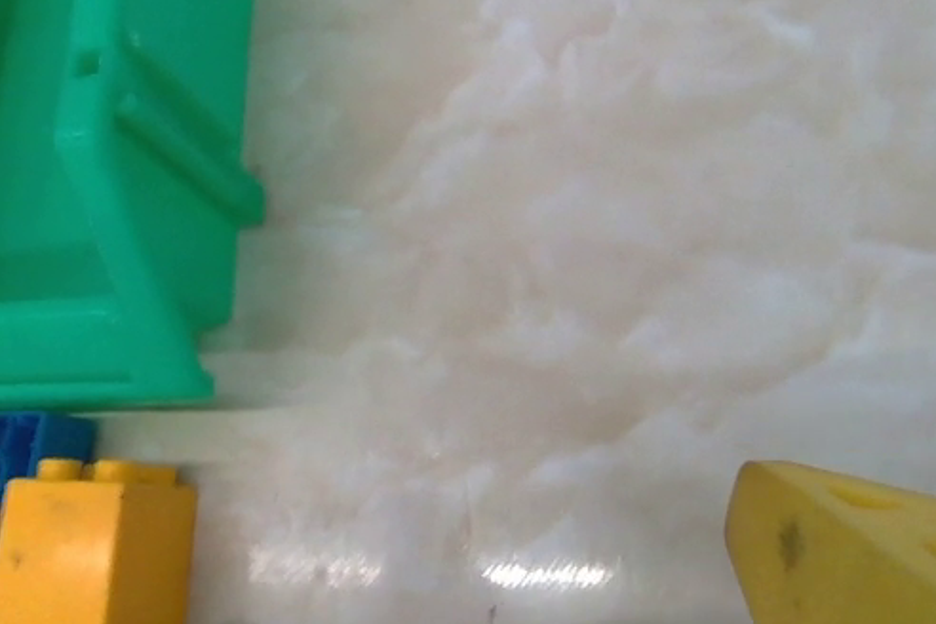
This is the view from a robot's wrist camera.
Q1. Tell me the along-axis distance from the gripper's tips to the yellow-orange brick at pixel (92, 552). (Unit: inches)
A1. Roughly 1.7 in ahead of the tips.

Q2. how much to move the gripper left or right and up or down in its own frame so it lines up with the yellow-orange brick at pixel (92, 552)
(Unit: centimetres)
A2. It's 5.7 cm to the left and 6.1 cm down in the gripper's frame.

